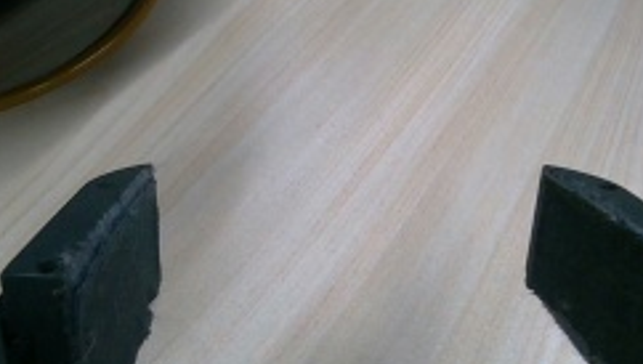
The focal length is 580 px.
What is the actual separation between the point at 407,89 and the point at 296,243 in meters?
0.072

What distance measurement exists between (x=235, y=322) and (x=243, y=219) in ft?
0.102

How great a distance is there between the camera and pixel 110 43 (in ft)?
0.654

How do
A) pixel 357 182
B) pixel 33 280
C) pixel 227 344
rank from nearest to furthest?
pixel 33 280
pixel 227 344
pixel 357 182

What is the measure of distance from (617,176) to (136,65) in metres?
0.164

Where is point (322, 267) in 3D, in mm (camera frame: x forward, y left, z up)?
(161, 0, -24)

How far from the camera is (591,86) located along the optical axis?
0.208 m

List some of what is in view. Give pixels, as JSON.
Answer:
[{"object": "brass-coloured ring", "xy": [78, 59]}]

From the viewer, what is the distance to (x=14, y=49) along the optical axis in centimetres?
19.8

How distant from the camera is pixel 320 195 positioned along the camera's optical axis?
0.571ft

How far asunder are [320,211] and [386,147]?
0.108 feet

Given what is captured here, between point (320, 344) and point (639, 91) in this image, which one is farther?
point (639, 91)

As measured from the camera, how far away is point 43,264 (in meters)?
0.069

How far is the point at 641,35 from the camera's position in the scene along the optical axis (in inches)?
8.88

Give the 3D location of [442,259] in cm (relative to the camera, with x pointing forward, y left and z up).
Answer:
(16.5, -3.4, -2.2)

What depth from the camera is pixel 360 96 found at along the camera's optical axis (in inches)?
7.78

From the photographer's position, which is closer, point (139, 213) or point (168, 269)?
point (139, 213)

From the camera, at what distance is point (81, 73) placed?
7.60 inches
